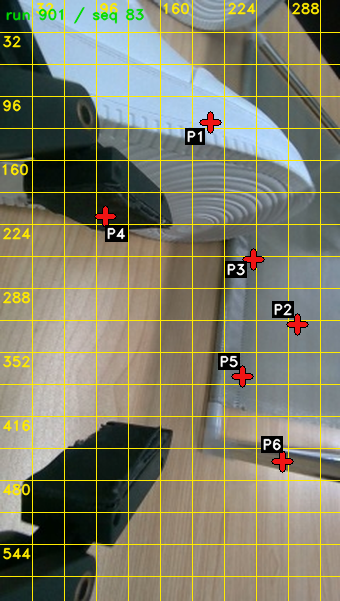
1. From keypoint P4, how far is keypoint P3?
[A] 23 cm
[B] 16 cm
[A]
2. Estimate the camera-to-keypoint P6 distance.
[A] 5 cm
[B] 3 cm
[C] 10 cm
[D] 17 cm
[D]
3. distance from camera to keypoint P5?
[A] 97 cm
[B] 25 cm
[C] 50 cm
[B]
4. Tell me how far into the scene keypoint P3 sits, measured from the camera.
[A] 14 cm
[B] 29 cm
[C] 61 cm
[B]
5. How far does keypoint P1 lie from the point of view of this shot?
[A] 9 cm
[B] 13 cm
[B]
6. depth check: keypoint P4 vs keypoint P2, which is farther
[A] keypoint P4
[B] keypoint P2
[B]
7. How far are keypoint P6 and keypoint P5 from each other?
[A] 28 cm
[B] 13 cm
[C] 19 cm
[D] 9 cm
[D]
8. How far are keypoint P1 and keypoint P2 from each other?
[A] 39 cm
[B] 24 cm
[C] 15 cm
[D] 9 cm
[B]
